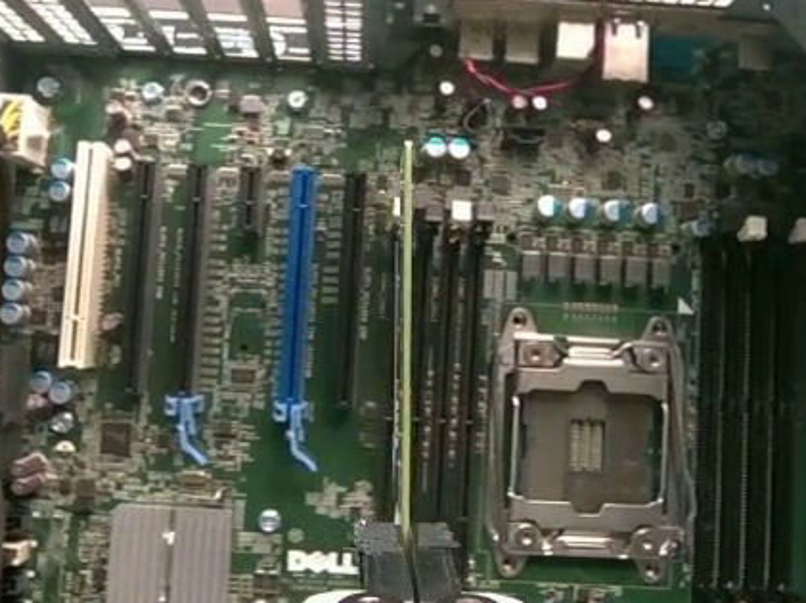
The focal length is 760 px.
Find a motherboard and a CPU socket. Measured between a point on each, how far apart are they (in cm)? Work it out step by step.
Motherboard: pixel (320, 305), depth: about 30.0 cm
CPU socket: pixel (584, 452), depth: about 29.4 cm
Offset across the image: about 11.8 cm
Depth offset = 30.0 - 29.4 = 0.6 cm
Straight-line distance = sqrt(offset across the image^2 + depth offset^2) = sqrt(11.8^2 + 0.6^2) = 11.8 cm
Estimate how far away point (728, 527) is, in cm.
29.2
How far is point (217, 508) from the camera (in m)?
0.291
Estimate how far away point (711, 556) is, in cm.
29.1
